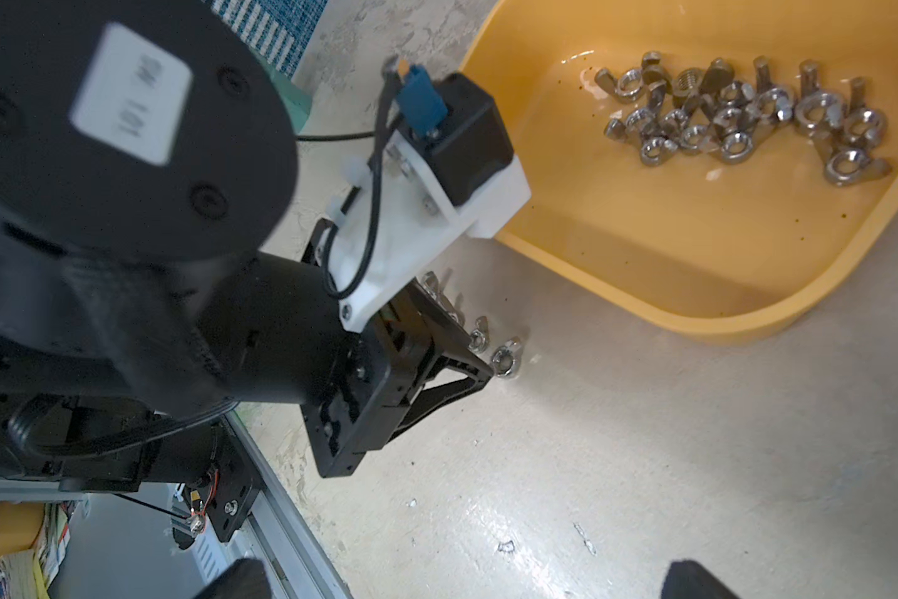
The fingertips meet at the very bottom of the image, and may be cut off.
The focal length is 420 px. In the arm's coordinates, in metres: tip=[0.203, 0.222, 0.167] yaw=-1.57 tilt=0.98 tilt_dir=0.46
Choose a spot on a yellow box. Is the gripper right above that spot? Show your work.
Yellow box: pixel (716, 326)
Spot straight below the gripper: (634, 554)
Offset right in the image ~ 0.056 m
Offset up in the image ~ 0.079 m
Image right, in the arm's axes = (cos(yaw), sin(yaw)) = (cos(-1.57), sin(-1.57)) = (0.001, -1.000)
Image up, in the arm's axes = (-sin(yaw), cos(yaw)) = (1.000, 0.001)
Move = offset right * image right + offset up * image up = 0.056 * (0.001, -1.000) + 0.079 * (1.000, 0.001) = (0.079, -0.056) m
New position = tip + move = (0.203, 0.222) + (0.079, -0.056) = (0.282, 0.166) m
Distance to move = sqrt(0.079**2 + (-0.056)**2) = 0.097 m
Lined up (within 0.02 m)? 0.097 >= 0.02, so no
